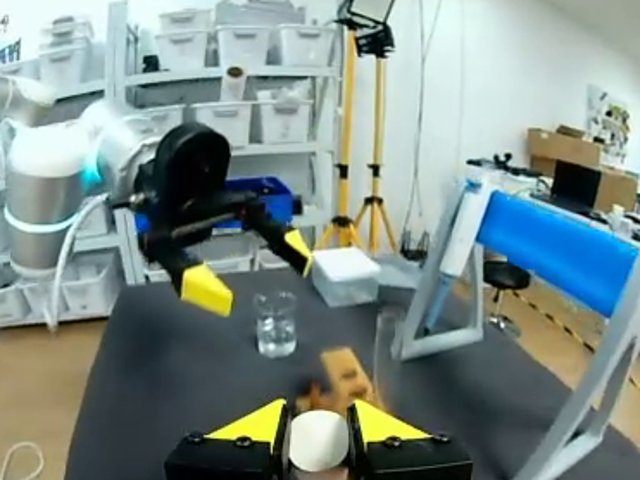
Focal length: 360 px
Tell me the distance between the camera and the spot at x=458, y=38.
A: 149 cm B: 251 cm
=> B
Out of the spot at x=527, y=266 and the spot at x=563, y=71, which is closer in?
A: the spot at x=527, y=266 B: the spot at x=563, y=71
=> A
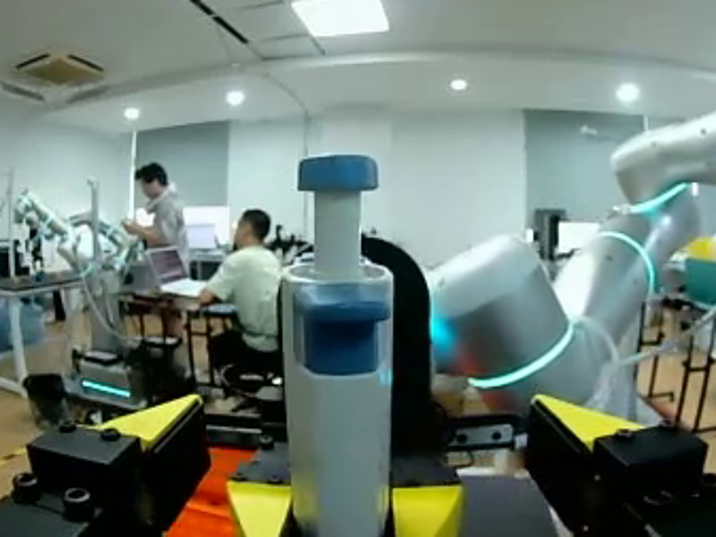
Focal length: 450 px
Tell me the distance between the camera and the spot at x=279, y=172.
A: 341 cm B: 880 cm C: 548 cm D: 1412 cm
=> C
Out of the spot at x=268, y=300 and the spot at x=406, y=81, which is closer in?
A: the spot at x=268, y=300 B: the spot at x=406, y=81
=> A
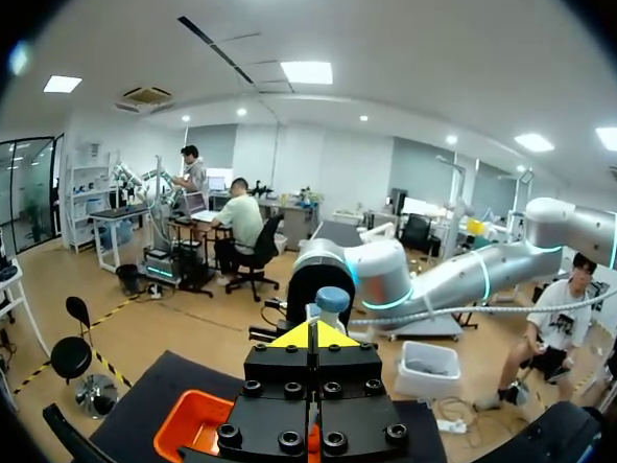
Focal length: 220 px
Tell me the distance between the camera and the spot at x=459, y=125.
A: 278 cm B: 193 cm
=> A
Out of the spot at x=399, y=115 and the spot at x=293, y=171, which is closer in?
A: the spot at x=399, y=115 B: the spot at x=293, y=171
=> A
